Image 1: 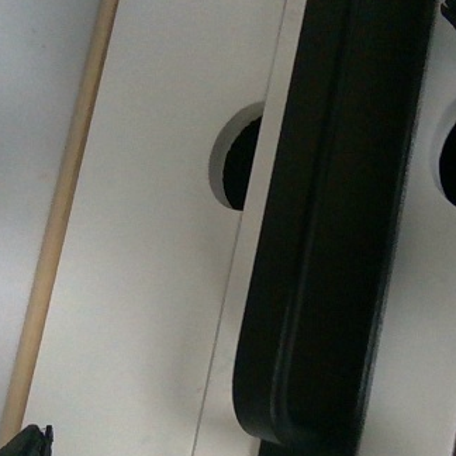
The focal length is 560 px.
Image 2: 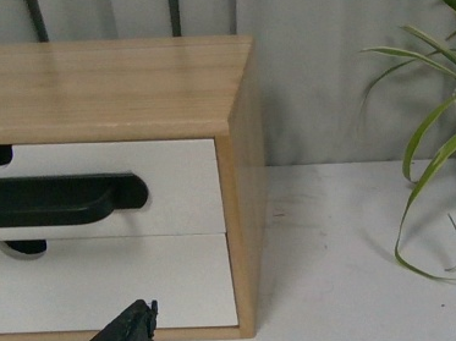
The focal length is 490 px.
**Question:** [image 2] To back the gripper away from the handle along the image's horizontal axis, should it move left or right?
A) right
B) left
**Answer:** A)

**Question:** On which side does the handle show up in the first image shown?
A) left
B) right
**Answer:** B)

